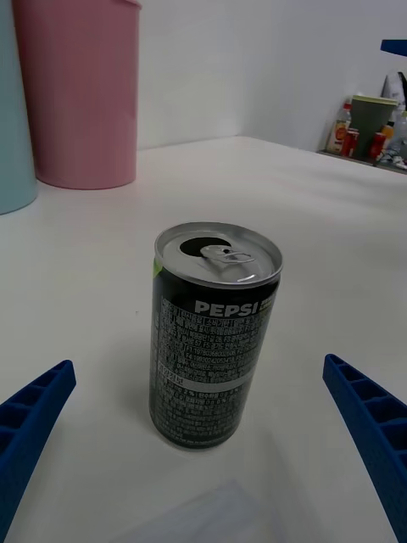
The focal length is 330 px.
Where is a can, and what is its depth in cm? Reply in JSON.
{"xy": [212, 302], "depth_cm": 12.0}
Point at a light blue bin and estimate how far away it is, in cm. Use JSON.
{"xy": [17, 178], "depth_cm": 37.8}
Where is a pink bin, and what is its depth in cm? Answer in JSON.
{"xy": [80, 76], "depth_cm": 39.4}
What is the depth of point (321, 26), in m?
1.069
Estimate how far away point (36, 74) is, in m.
0.390
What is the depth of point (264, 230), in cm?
41.6
